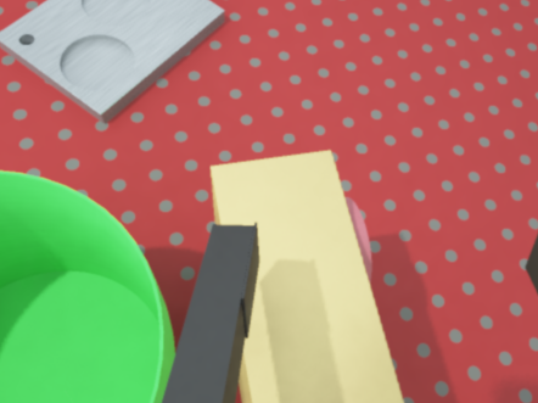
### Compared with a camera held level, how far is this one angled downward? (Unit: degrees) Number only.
65

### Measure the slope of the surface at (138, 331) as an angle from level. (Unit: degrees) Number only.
0

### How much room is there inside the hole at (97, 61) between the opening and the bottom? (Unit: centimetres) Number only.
0.4

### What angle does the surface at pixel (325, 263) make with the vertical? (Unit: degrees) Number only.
90

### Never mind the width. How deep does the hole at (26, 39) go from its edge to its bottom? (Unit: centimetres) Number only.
0.8

